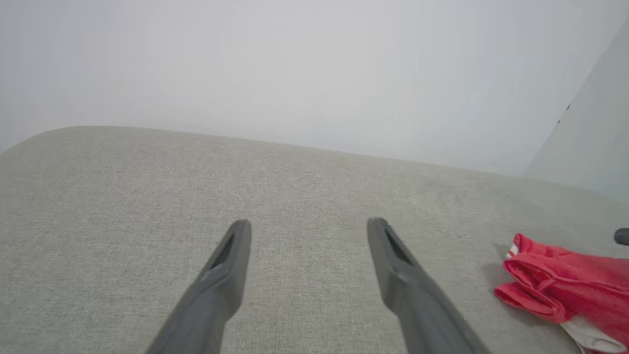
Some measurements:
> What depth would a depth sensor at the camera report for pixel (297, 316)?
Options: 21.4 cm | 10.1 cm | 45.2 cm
21.4 cm
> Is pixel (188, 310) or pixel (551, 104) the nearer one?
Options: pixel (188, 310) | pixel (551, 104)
pixel (188, 310)
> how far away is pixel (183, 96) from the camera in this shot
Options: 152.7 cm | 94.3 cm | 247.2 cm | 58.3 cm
58.3 cm
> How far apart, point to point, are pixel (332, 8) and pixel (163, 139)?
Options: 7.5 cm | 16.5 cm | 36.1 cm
36.1 cm
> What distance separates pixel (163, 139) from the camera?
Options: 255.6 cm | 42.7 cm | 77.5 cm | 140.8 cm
42.7 cm
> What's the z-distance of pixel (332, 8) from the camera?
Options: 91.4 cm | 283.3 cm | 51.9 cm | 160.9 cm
51.9 cm
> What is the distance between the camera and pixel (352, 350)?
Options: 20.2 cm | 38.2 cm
20.2 cm
